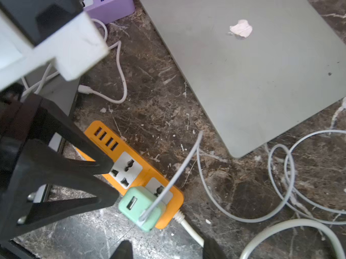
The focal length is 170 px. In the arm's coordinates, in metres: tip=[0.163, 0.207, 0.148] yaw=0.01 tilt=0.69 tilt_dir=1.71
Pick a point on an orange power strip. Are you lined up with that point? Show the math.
Orange power strip: pixel (175, 208)
Where the gripper would land, going straight down: (178, 217)
Error right in the picture ≈ -0.004 m
Error up in the picture ≈ 0.011 m
Picture right, in the arm's axes = (cos(yaw), sin(yaw)) = (cos(0.01), sin(0.01)) = (1.000, 0.010)
Picture up, in the arm's axes = (-sin(yaw), cos(yaw)) = (-0.010, 1.000)
Move = error right × picture right + error up × picture up = -0.004 × (1.000, 0.010) + 0.011 × (-0.010, 1.000) = (-0.004, 0.011) m
New position = tip + move = (0.163, 0.207) + (-0.004, 0.011) = (0.159, 0.218) m
Length of the move = √((-0.004)² + 0.011²) = 0.012 m
Lined up (within 0.02 m)? 0.012 < 0.02, so yes
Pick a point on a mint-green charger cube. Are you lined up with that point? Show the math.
Mint-green charger cube: pixel (141, 208)
Where the gripper would land, going straight down: (178, 217)
Error right in the picture ≈ -0.034 m
Error up in the picture ≈ 0.013 m
Picture right, in the arm's axes = (cos(yaw), sin(yaw)) = (cos(0.01), sin(0.01)) = (1.000, 0.010)
Picture up, in the arm's axes = (-sin(yaw), cos(yaw)) = (-0.010, 1.000)
Move = error right × picture right + error up × picture up = -0.034 × (1.000, 0.010) + 0.013 × (-0.010, 1.000) = (-0.034, 0.013) m
New position = tip + move = (0.163, 0.207) + (-0.034, 0.013) = (0.129, 0.220) m
Length of the move = √((-0.034)² + 0.013²) = 0.036 m
Lined up (within 0.02 m)? 0.036 ≥ 0.02, so no
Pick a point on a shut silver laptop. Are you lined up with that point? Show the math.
Shut silver laptop: pixel (254, 74)
Where the gripper would land, going straight down: (178, 217)
Error right in the picture ≈ 0.108 m
Error up in the picture ≈ 0.182 m
Picture right, in the arm's axes = (cos(yaw), sin(yaw)) = (cos(0.01), sin(0.01)) = (1.000, 0.010)
Picture up, in the arm's axes = (-sin(yaw), cos(yaw)) = (-0.010, 1.000)
Move = error right × picture right + error up × picture up = 0.108 × (1.000, 0.010) + 0.182 × (-0.010, 1.000) = (0.106, 0.183) m
New position = tip + move = (0.163, 0.207) + (0.106, 0.183) = (0.269, 0.390) m
Length of the move = √(0.106² + 0.183²) = 0.211 m
Lined up (within 0.02 m)? 0.211 ≥ 0.02, so no
